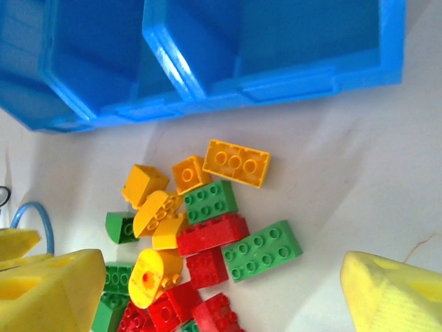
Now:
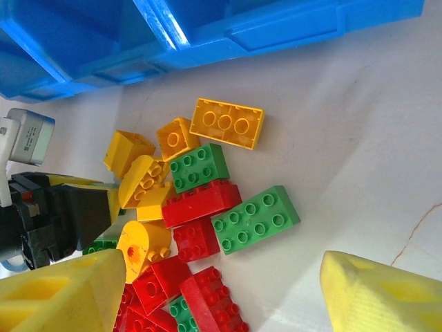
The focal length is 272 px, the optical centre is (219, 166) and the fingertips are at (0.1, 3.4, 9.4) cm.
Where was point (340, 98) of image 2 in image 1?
[337, 144]
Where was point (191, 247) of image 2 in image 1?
[203, 275]
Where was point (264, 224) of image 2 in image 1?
[271, 255]
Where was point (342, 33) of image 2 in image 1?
[337, 93]
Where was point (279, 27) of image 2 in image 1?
[283, 87]
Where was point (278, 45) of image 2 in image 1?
[282, 99]
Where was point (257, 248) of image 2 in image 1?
[263, 276]
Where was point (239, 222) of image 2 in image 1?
[248, 253]
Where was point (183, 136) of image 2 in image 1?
[196, 173]
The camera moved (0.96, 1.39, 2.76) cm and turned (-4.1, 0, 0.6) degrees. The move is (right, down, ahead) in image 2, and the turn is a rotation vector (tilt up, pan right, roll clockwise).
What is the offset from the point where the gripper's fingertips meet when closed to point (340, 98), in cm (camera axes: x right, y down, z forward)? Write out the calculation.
In image 1: (337, 144)
Lens distortion: small
Without the rotation = (337, 144) rotated by (4.1, 0, -0.6) degrees = (338, 123)
Parallax in y = 123 - 98 = 25 px
Pixels from centre = 123 - 166 = -43 px
Depth = (focal length * move down - pixels from centre * move ahead) / parallax = (272 * 1.39 - (-43) * 2.76) / 25 = (378.08 - (-118.68)) / 25 = 496.76 / 25 = 19.9 cm
Right of the camera = (x - centre x) * depth / focal length = (340 - 219) * 19.9 / 272 = 8.9 cm
Down from the camera = (y - centre y) * depth / focal length = (98 - 166) * 19.9 / 272 = -5.0 cm
Offset = (right, down, depth) - fingertips = (8.9, -5.0, 19.9) - (0.1, 3.4, 9.4) = (8.8, -8.4, 10.5) cm
Between the fingers? no
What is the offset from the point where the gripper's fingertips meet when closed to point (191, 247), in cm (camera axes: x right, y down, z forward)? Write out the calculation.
In image 1: (203, 275)
Lens distortion: small
Without the rotation = (203, 275) rotated by (4.1, 0, -0.6) degrees = (204, 253)
Parallax in x = 204 - 191 = 13 px
Pixels from centre = 204 - 219 = -15 px
Depth = (focal length * move right - pixels from centre * move ahead) / parallax = (272 * 0.96 - (-15) * 2.76) / 13 = (261.12 - (-41.4)) / 13 = 302.52 / 13 = 23.3 cm
Right of the camera = (x - centre x) * depth / focal length = (191 - 219) * 23.3 / 272 = -2.4 cm
Down from the camera = (y - centre y) * depth / focal length = (247 - 166) * 23.3 / 272 = 6.9 cm
Offset = (right, down, depth) - fingertips = (-2.4, 6.9, 23.3) - (0.1, 3.4, 9.4) = (-2.5, 3.5, 13.9) cm
Between the fingers? no
